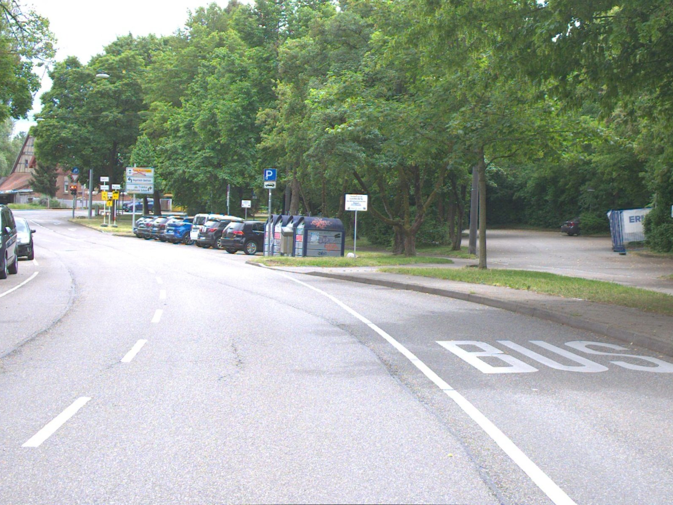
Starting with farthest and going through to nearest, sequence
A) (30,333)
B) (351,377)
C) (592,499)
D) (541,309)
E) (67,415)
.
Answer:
(541,309) > (30,333) > (351,377) > (67,415) > (592,499)

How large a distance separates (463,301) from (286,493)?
19.4m

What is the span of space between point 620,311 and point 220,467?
1505 centimetres

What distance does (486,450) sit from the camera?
9.86m

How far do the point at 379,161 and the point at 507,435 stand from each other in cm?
4724

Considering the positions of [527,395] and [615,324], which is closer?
[527,395]

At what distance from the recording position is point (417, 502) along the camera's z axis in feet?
26.7

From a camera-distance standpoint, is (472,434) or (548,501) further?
(472,434)

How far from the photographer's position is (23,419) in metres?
11.4

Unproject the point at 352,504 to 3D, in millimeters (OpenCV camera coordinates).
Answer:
(86, 1379, 7957)

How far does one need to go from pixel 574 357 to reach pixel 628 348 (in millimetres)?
1598

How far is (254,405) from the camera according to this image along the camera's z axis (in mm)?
12340

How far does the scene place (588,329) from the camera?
831 inches

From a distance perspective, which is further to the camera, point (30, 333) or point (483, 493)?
point (30, 333)

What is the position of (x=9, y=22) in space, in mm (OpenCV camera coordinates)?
(-9213, -6445, 40682)

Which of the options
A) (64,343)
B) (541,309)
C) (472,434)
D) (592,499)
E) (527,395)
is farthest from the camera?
(541,309)

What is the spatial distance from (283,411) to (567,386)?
329 centimetres

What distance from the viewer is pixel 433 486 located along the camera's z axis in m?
8.46

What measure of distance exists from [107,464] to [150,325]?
12.5m

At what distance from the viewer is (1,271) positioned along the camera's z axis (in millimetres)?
33119

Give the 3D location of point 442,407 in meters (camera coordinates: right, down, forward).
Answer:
(0.89, 1.30, 12.10)

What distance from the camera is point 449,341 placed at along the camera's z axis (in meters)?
19.1

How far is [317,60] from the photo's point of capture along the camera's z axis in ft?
175
